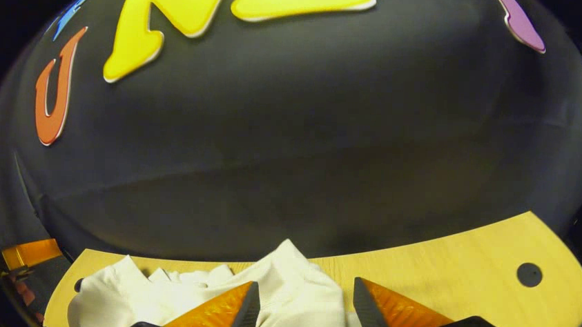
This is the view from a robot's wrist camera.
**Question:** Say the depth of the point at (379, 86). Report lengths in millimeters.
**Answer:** 228 mm.

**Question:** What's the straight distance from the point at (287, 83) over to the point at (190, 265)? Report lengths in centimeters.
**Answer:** 35.3 cm.

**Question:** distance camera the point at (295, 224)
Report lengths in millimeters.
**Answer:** 311 mm.

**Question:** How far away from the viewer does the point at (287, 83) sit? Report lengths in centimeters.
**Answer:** 24.0 cm.

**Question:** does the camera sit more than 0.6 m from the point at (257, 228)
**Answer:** No.

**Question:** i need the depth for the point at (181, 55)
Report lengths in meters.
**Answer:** 0.236 m.

